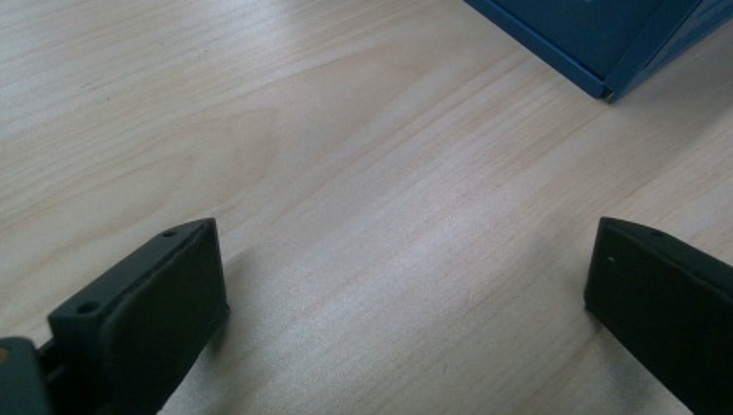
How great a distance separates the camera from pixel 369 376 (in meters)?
0.090

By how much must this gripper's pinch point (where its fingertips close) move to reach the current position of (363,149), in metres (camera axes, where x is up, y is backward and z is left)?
(0.026, -0.007, 0.010)

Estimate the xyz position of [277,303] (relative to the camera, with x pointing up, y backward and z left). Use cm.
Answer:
(-2.5, -9.8, 2.3)

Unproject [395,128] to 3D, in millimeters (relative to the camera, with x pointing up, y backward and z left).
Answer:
(26, -124, -9)

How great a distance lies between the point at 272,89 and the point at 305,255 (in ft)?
0.208

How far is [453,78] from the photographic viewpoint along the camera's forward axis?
13.4 cm

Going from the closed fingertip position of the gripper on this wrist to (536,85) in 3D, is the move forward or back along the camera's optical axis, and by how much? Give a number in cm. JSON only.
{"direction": "forward", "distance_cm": 1.8}

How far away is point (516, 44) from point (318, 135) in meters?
0.084

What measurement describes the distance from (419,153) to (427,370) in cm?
6.4

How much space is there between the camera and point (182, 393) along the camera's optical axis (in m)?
0.089

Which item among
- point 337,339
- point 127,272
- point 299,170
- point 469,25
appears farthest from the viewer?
point 469,25

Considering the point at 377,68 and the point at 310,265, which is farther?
the point at 377,68

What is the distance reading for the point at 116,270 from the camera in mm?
64

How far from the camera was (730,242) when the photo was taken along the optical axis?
105 millimetres

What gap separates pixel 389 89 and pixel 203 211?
0.242ft

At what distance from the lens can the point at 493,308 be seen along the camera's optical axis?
0.098 meters

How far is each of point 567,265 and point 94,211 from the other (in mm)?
137

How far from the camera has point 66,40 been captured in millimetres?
144

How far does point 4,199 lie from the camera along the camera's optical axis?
0.370ft

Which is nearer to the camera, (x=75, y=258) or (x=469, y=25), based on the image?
(x=75, y=258)

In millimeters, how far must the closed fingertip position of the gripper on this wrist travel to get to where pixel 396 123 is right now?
37

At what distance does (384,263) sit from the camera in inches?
4.06

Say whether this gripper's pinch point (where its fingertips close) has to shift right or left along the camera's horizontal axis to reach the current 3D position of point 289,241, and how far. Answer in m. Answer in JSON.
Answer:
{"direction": "left", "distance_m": 0.031}

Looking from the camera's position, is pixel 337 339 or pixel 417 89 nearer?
pixel 337 339

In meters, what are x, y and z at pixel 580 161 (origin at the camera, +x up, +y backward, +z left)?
(0.015, -0.118, -0.067)

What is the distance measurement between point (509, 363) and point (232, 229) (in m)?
0.082

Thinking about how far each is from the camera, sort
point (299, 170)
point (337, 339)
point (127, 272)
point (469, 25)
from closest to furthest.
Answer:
point (127, 272)
point (337, 339)
point (299, 170)
point (469, 25)
